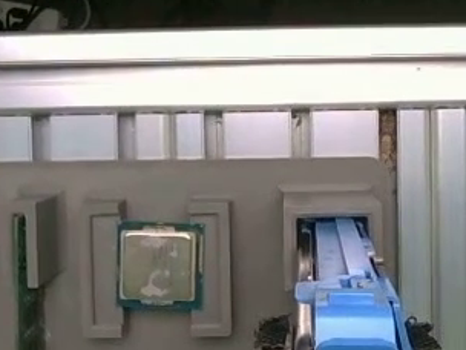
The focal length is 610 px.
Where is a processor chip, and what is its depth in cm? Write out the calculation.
Pixel: (160, 254)
Opposite edges: (160, 223), (160, 306)
Span in the image = 306 − 223 = 83 px
Real span ≈ 3.5 cm
Depth = focal length × real span ÷ span in the image = 610 × 3.5 ÷ 83 = 25.7 cm
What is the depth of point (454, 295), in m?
0.276
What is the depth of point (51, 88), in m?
0.274
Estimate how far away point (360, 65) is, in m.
0.274
